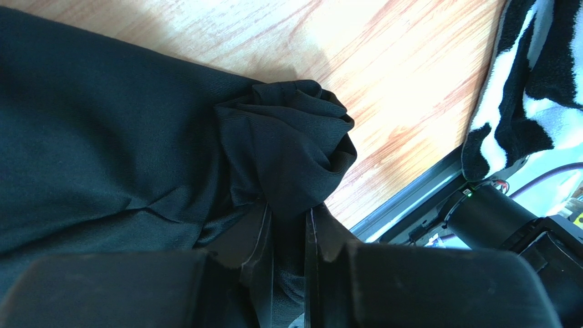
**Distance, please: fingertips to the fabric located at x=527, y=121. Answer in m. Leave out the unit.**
0.261

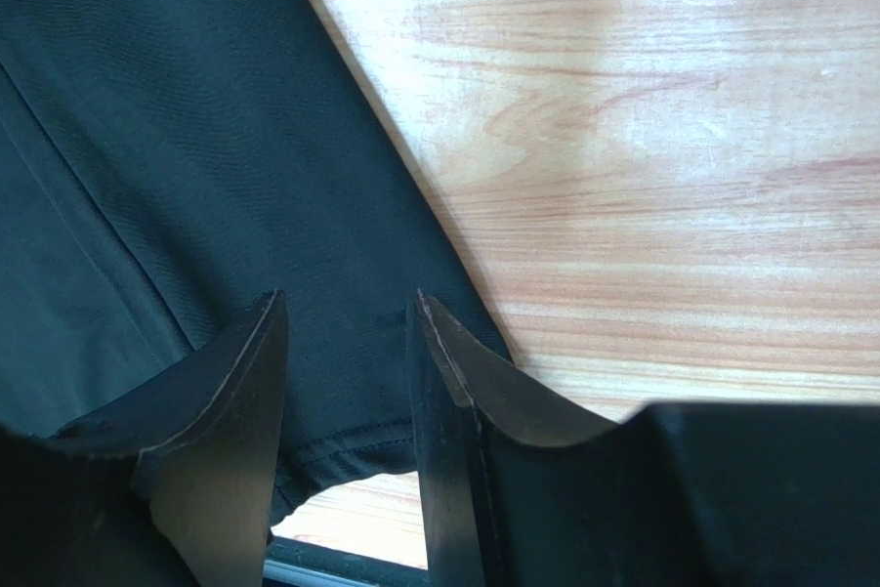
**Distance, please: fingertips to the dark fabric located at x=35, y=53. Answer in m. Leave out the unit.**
0.149

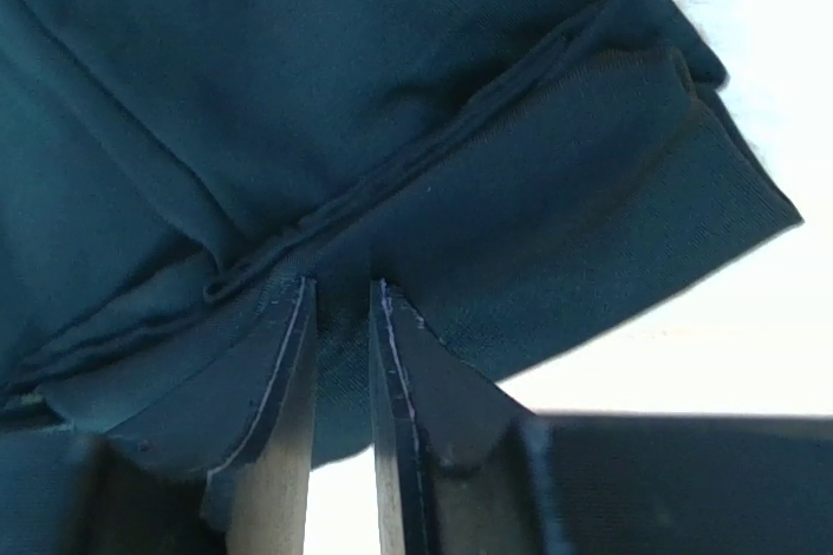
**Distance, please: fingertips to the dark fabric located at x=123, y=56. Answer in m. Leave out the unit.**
0.076

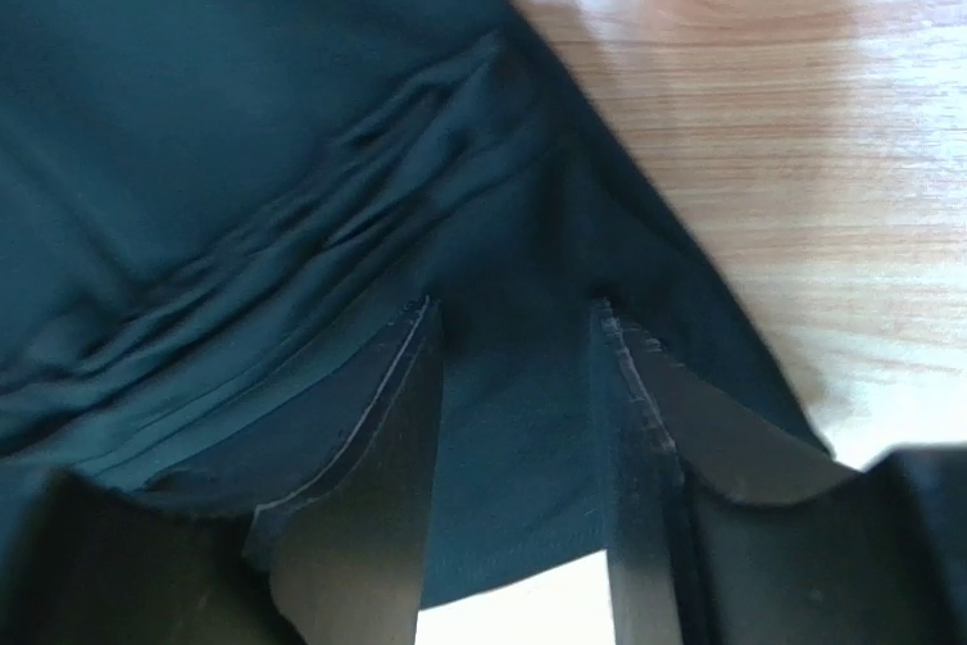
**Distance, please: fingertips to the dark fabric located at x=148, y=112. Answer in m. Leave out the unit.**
0.087

